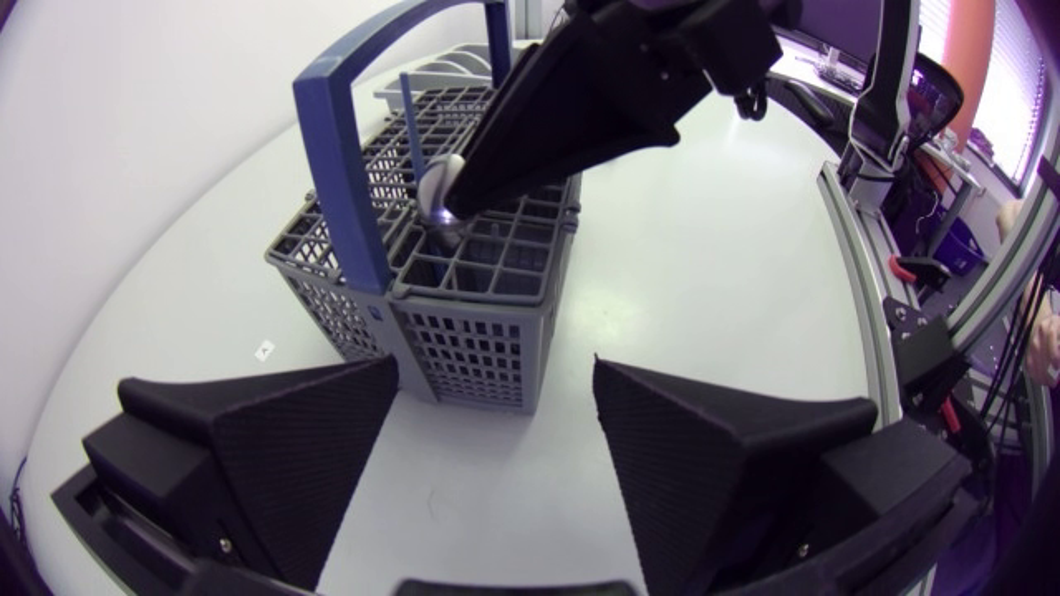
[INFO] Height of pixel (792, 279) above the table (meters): 0.00
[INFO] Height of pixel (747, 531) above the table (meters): 0.18
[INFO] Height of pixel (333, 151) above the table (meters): 0.18
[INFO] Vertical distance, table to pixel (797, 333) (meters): 0.00
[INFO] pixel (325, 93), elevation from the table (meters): 0.20
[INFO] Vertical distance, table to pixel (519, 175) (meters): 0.16
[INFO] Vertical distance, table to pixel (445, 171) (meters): 0.15
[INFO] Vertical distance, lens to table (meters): 0.23
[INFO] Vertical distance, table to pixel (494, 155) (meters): 0.16
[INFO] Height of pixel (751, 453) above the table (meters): 0.19
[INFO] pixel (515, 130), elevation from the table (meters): 0.17
